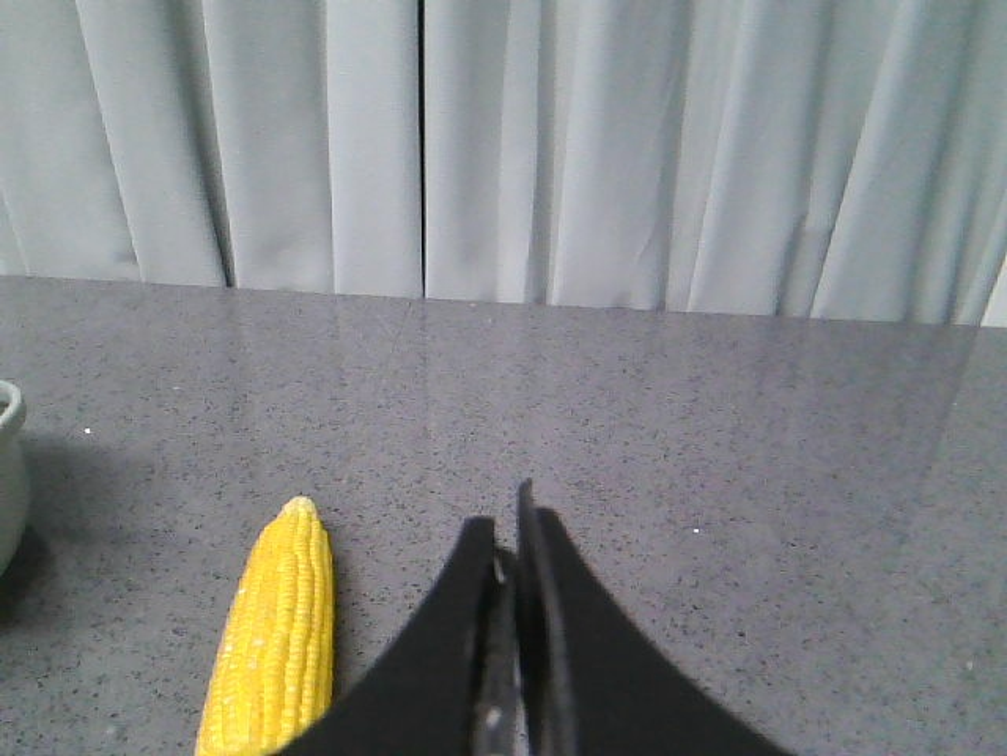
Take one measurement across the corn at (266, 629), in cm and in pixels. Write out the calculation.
Physical span ≈ 5.0 cm
Edge pixels: (226, 620), (332, 645)
Span in the image = √((332 - 226)² + (645 - 620)²) = 109 px
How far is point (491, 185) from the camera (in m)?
0.735
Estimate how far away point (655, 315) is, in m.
0.773
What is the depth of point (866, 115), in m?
0.685
